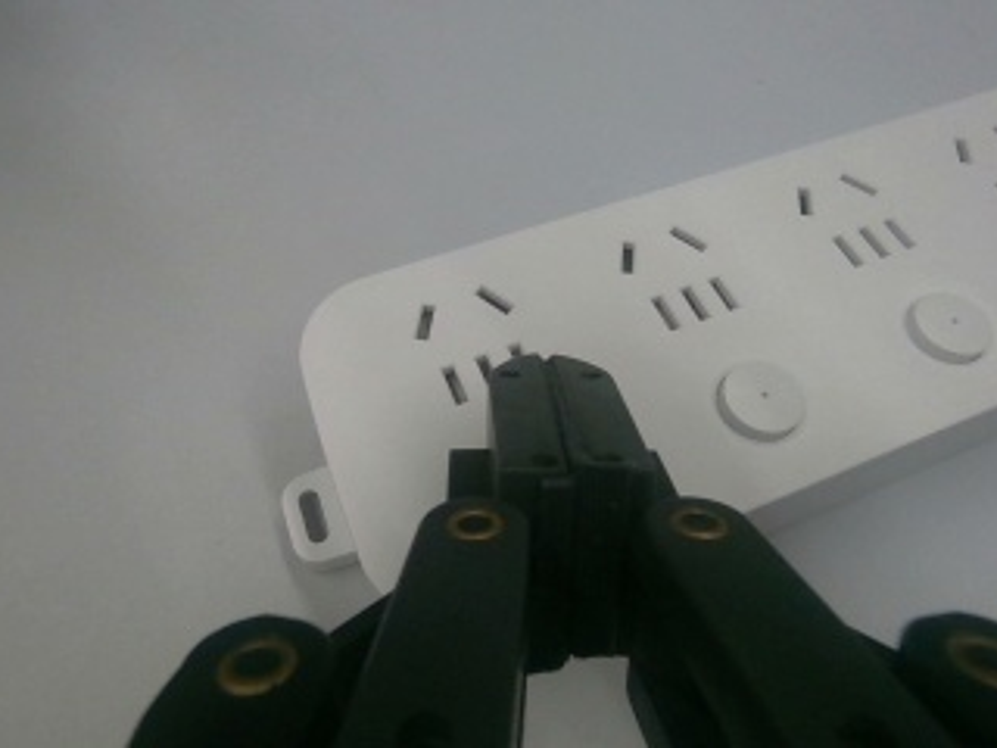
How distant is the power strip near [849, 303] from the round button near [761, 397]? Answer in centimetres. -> They're about 3.0 centimetres apart.
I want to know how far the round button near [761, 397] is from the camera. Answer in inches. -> About 4.6 inches.
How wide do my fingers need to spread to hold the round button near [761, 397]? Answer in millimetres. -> roughly 15 millimetres
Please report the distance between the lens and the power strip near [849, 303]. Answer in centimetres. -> It's about 12.8 centimetres away.
